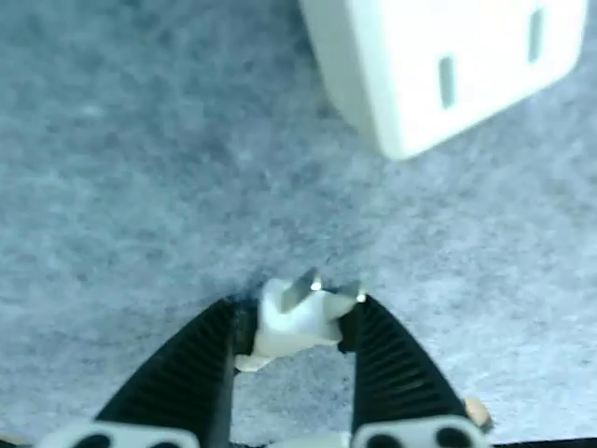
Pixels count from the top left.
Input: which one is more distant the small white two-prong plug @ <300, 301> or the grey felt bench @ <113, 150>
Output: the small white two-prong plug
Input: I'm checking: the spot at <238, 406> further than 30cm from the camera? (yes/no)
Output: no
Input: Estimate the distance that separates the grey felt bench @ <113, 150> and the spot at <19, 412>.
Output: 11.3cm
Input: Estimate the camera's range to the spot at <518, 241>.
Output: 12.1cm
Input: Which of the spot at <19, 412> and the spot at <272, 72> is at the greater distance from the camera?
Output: the spot at <19, 412>
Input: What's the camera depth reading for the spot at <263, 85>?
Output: 7.7cm
